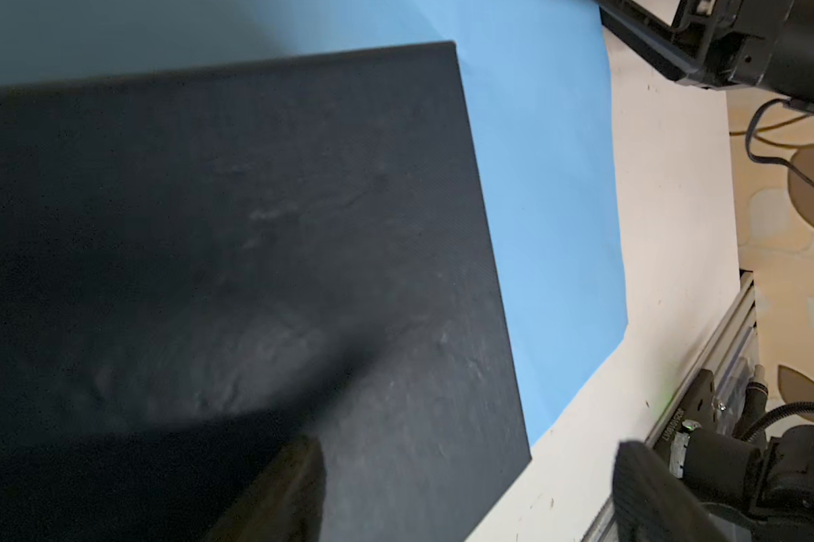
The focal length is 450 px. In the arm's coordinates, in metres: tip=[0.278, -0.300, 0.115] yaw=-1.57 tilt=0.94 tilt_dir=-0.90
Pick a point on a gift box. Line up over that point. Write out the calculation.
Gift box: at (174, 261)
Spot straight below the gripper: (400, 432)
Error right in the image ≈ -0.049 m
Error up in the image ≈ 0.041 m
Image right, in the arm's axes = (cos(yaw), sin(yaw)) = (cos(-1.57), sin(-1.57)) = (0.001, -1.000)
Image up, in the arm's axes = (-sin(yaw), cos(yaw)) = (1.000, 0.001)
Move = error right × image right + error up × image up = -0.049 × (0.001, -1.000) + 0.041 × (1.000, 0.001) = (0.041, 0.049) m
Target = tip + move = (0.278, -0.300) + (0.041, 0.049) = (0.319, -0.251) m
Length of the move = √(0.041² + 0.049²) = 0.064 m
Lined up before the move (within 0.02 m)? 0.064 ≥ 0.02, so no
